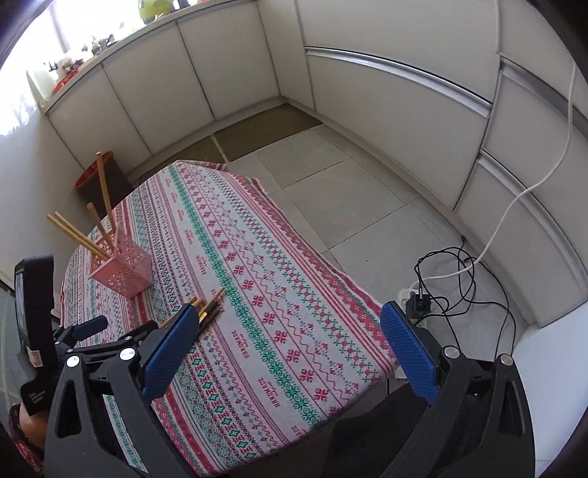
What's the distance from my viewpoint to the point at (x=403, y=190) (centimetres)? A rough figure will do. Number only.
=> 67
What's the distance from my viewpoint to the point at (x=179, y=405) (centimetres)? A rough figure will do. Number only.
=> 22
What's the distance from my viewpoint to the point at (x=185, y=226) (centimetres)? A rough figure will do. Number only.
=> 39
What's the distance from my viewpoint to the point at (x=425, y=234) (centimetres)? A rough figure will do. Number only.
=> 57
